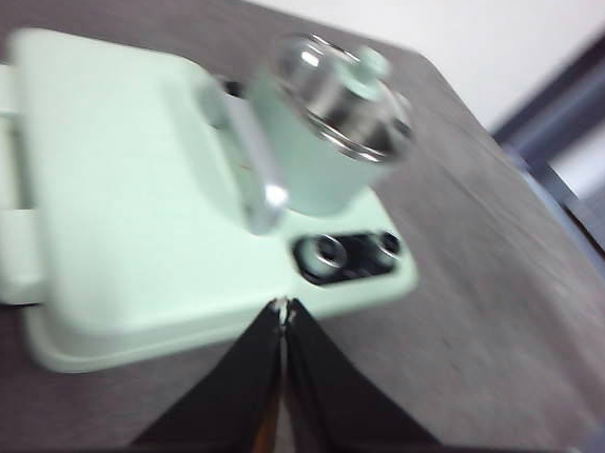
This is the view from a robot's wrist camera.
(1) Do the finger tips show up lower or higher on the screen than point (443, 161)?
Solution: lower
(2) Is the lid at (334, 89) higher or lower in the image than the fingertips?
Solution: higher
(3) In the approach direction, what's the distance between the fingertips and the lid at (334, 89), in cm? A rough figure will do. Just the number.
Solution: 33
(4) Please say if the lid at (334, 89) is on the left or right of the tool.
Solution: right
